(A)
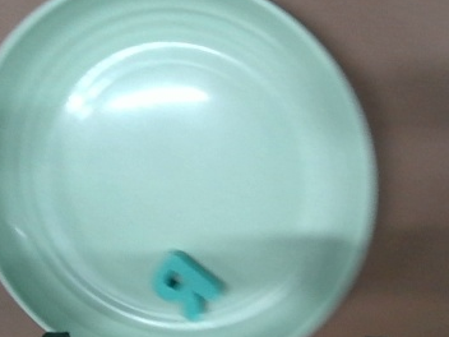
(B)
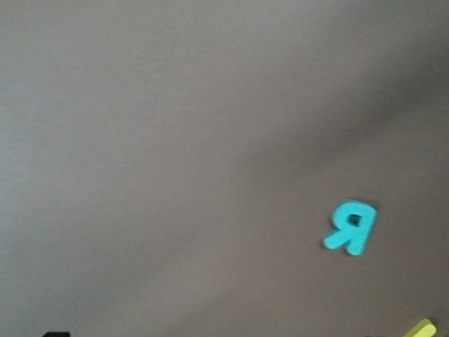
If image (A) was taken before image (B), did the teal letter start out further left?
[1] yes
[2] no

1

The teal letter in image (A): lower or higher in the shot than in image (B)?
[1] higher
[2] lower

2

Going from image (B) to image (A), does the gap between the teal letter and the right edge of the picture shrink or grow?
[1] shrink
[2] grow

2

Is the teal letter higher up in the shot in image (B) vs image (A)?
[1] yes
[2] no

1

